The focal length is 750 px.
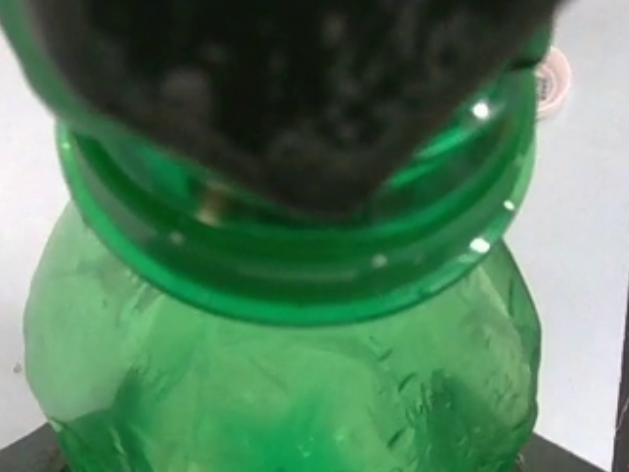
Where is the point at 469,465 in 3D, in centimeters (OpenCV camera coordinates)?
(2.1, 3.1, 10.0)

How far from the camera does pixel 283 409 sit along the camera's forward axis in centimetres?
8.3

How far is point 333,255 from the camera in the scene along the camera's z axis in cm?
7.4

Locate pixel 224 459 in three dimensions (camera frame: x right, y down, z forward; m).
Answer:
(-0.011, 0.026, 0.086)

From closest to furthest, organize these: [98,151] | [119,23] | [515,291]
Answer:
[119,23], [98,151], [515,291]

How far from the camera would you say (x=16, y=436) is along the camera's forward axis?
312 millimetres

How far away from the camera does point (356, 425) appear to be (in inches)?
3.39

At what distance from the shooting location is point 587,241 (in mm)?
296

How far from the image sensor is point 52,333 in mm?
91

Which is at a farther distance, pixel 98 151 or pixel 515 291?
pixel 515 291

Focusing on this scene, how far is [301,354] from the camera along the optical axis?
3.15 inches

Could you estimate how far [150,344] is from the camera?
82 mm

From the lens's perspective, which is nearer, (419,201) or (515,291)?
(419,201)

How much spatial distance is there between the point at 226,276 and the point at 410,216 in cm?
1.9

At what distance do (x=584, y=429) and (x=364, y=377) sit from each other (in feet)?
0.73

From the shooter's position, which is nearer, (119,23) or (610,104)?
(119,23)

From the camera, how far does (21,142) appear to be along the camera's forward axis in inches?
13.75

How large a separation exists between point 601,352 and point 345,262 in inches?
9.41

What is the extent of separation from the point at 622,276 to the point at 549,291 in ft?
0.09

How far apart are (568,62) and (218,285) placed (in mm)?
280

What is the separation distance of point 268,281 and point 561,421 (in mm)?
237

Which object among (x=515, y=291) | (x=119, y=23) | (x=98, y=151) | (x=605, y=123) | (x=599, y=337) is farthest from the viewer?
(x=605, y=123)

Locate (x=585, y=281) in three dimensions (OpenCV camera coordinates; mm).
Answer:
(105, 18, 292)
